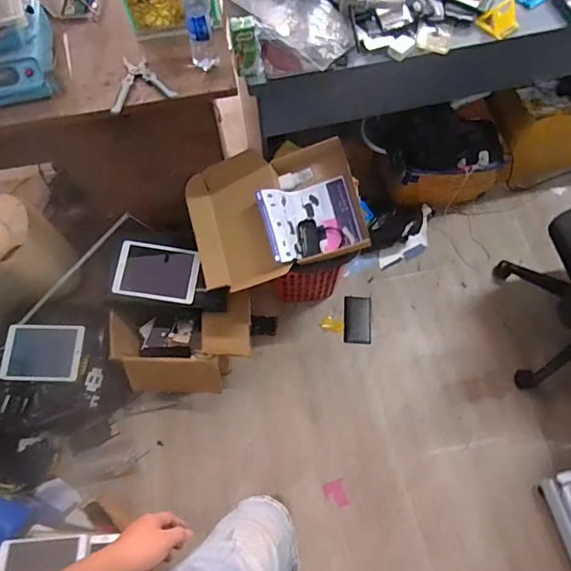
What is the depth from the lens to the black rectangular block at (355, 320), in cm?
156.7
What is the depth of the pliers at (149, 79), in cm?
101.0
